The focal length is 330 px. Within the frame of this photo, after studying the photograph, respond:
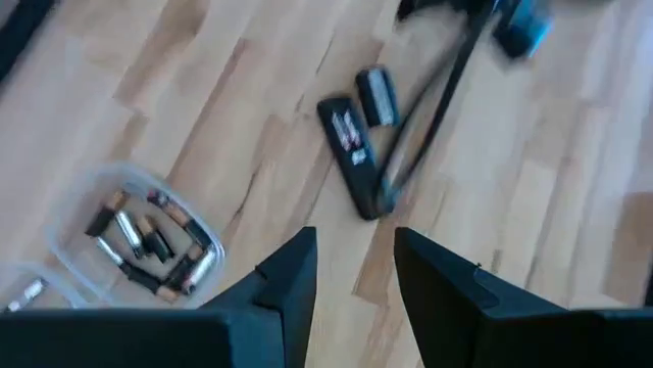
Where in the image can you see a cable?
(440, 112)

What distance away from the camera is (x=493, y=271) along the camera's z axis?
362 mm

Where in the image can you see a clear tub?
[153,240]

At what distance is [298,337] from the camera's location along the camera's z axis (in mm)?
73

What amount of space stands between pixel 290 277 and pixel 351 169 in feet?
0.905

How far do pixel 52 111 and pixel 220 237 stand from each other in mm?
210

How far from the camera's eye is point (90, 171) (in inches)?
12.74

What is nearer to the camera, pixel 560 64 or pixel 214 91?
pixel 214 91

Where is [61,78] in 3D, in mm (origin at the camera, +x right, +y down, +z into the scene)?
(-273, -110, 333)

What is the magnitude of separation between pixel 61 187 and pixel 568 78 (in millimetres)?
586

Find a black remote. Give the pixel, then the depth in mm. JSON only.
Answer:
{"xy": [350, 154], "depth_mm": 344}

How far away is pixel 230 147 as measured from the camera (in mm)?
346

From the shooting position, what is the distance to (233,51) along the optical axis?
14.22 inches

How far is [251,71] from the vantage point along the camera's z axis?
0.361m

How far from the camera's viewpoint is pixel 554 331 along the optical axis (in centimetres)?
4.2

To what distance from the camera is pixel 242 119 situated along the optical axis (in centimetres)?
35.2

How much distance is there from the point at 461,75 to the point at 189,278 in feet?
1.227

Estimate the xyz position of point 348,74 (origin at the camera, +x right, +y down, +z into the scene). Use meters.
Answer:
(0.022, -0.127, 0.375)
